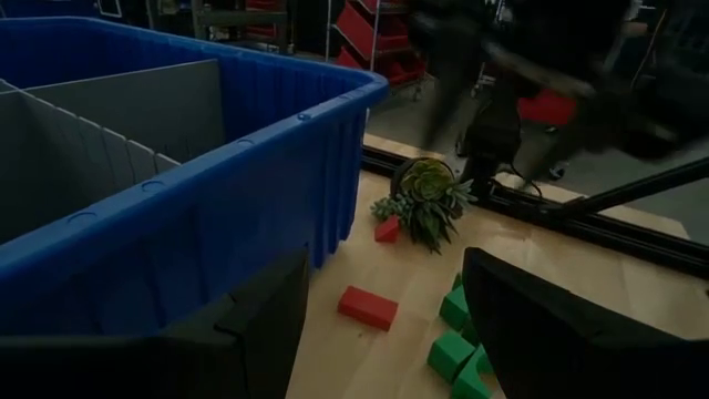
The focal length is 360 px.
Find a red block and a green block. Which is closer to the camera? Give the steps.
Red block: at (362, 305), depth ≈ 38.8 cm
Green block: at (451, 349), depth ≈ 33.5 cm
Comparison: 33.5 < 38.8
Answer: green block
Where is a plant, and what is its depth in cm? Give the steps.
Position in the image: (427, 204)
Edges: (407, 229), (446, 166)
Size in pixels = √((446 - 407)² + (229 - 166)²) = 74 px
Actual size ≈ 10.8 cm
Distance from the camera = focal length × actual size / size in pixels = 360 × 10.8 / 74 = 52.5 cm
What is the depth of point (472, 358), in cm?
33.1
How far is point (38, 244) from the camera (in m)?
0.12
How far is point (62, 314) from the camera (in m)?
0.15
